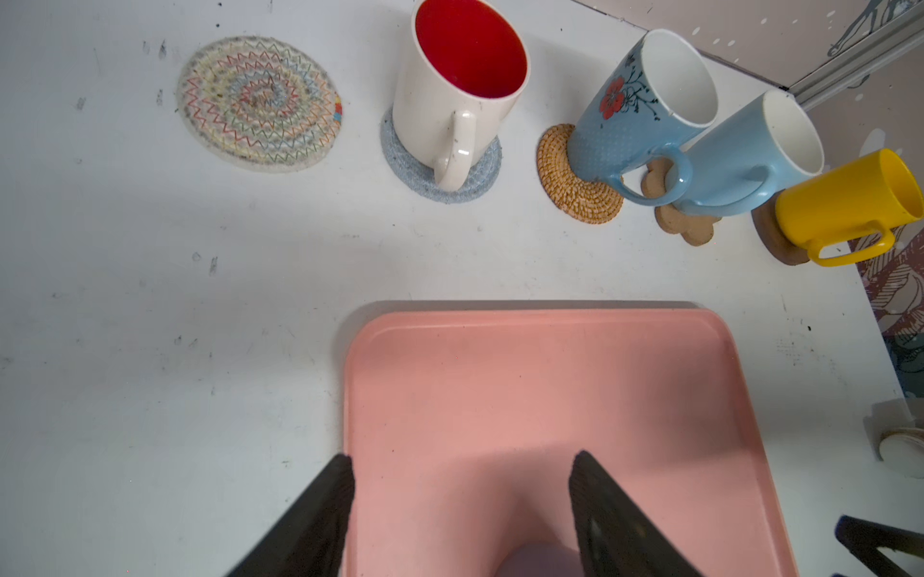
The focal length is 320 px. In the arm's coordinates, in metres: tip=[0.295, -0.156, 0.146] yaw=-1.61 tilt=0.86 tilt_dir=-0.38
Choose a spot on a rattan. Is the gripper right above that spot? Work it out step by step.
Rattan: at (574, 190)
Where the gripper would land: (386, 428)
Gap right in the image ≈ 0.171 m
Gap up in the image ≈ 0.203 m
Image right, in the arm's axes = (cos(yaw), sin(yaw)) = (cos(-1.61), sin(-1.61)) = (-0.039, -0.999)
Image up, in the arm's axes = (-sin(yaw), cos(yaw)) = (0.999, -0.039)
Move = gap right × image right + gap up × image up = 0.171 × (-0.039, -0.999) + 0.203 × (0.999, -0.039) = (0.196, -0.179) m
Goal = tip + move = (0.295, -0.156) + (0.196, -0.179) = (0.491, -0.335) m
Distance to move = √(0.196² + (-0.179)²) = 0.265 m
Lined up (within 0.02 m)? 0.265 ≥ 0.02, so no
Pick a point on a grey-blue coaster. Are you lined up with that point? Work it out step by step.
Grey-blue coaster: at (400, 165)
Where the gripper would land: (386, 428)
Gap right in the image ≈ -0.003 m
Gap up in the image ≈ 0.184 m
Image right, in the arm's axes = (cos(yaw), sin(yaw)) = (cos(-1.61), sin(-1.61)) = (-0.039, -0.999)
Image up, in the arm's axes = (-sin(yaw), cos(yaw)) = (0.999, -0.039)
Move = gap right × image right + gap up × image up = -0.003 × (-0.039, -0.999) + 0.184 × (0.999, -0.039) = (0.184, -0.004) m
Goal = tip + move = (0.295, -0.156) + (0.184, -0.004) = (0.479, -0.160) m
Distance to move = √(0.184² + (-0.004)²) = 0.184 m
Lined up (within 0.02 m)? 0.184 ≥ 0.02, so no
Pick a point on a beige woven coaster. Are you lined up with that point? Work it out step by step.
Beige woven coaster: at (259, 103)
Where the gripper would land: (386, 428)
Gap right in the image ≈ -0.107 m
Gap up in the image ≈ 0.206 m
Image right, in the arm's axes = (cos(yaw), sin(yaw)) = (cos(-1.61), sin(-1.61)) = (-0.039, -0.999)
Image up, in the arm's axes = (-sin(yaw), cos(yaw)) = (0.999, -0.039)
Move = gap right × image right + gap up × image up = -0.107 × (-0.039, -0.999) + 0.206 × (0.999, -0.039) = (0.210, 0.099) m
Goal = tip + move = (0.295, -0.156) + (0.210, 0.099) = (0.505, -0.057) m
Distance to move = √(0.210² + 0.099²) = 0.232 m
Lined up (within 0.02 m)? 0.232 ≥ 0.02, so no
